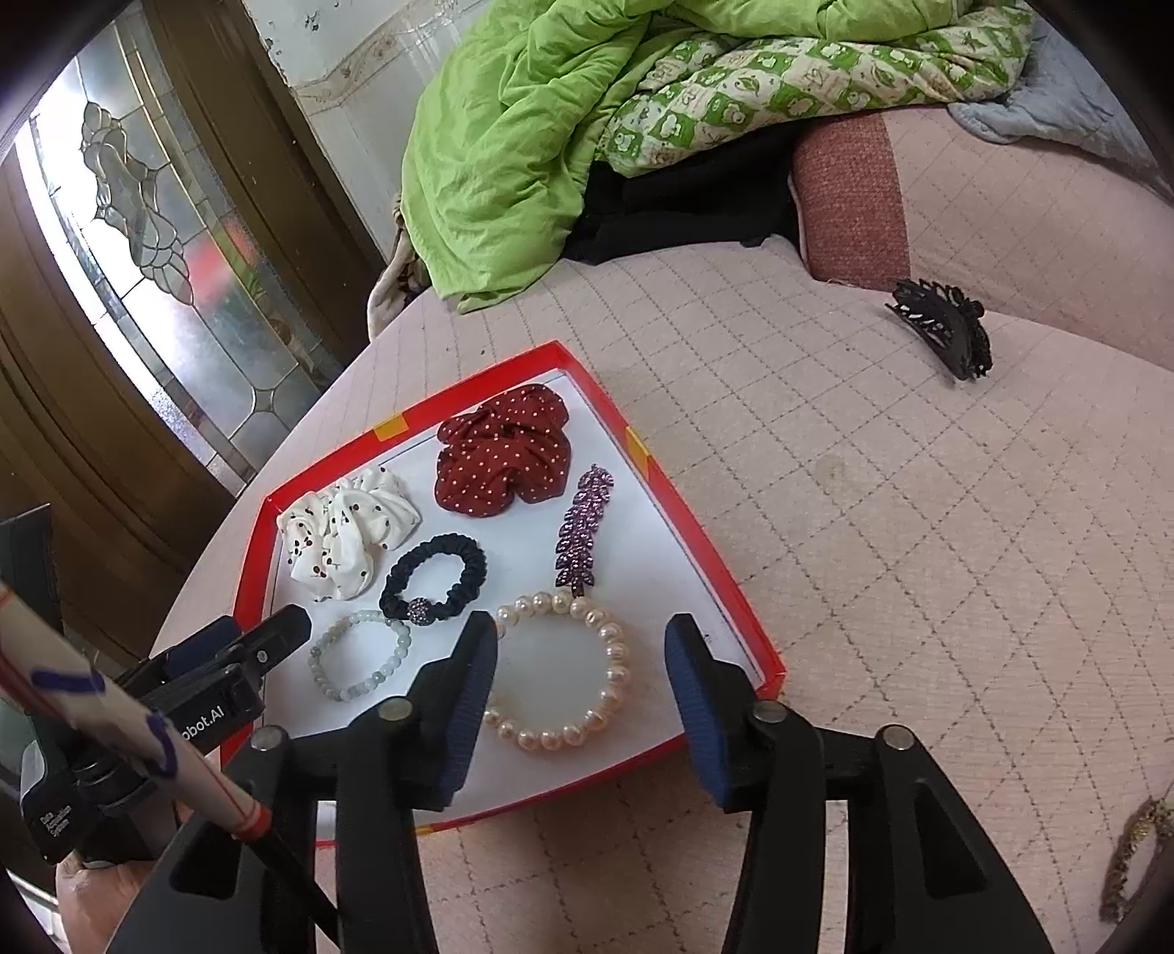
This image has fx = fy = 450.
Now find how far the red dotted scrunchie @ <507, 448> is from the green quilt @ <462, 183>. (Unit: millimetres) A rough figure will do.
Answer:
355 millimeters
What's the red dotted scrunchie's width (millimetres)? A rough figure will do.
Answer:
71 millimeters
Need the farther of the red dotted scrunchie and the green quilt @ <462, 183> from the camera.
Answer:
the green quilt
